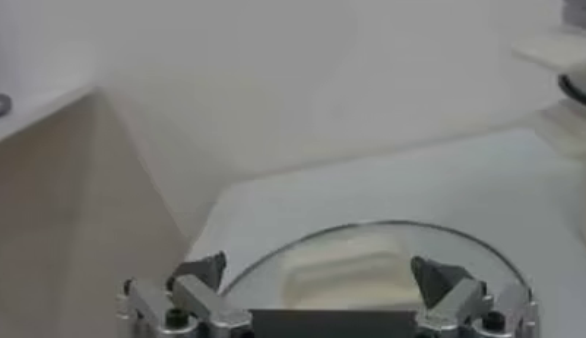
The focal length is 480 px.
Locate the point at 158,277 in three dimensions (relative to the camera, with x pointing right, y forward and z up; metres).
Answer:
(-0.236, 0.857, -0.189)

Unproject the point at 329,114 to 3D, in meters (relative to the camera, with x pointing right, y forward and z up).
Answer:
(0.054, 0.706, 0.080)

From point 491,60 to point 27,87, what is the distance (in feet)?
2.303

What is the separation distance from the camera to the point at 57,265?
0.881m

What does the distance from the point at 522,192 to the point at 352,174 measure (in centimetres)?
22.3

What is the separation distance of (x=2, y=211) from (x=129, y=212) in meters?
0.237

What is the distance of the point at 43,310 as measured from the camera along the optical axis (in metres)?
0.929

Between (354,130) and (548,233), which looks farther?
(354,130)

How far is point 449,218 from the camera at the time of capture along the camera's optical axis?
51.0 cm

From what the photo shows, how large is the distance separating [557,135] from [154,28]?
56.0 cm

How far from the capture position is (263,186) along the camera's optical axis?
711 mm

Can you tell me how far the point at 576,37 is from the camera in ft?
0.995

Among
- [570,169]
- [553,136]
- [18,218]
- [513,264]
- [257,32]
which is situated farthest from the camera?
[18,218]

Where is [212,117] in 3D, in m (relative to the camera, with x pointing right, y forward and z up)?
(-0.122, 0.735, 0.078)

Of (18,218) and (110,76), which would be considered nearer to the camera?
(110,76)

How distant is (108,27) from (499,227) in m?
0.592

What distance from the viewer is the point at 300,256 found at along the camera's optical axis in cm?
39.0

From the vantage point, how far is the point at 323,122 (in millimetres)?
713

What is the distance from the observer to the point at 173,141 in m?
0.759

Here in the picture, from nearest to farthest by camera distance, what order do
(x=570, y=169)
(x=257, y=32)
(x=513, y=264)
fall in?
(x=513, y=264), (x=570, y=169), (x=257, y=32)

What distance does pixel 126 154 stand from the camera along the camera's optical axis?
778 millimetres

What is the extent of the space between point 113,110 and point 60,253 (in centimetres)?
30.1

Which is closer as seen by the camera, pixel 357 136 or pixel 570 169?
pixel 570 169
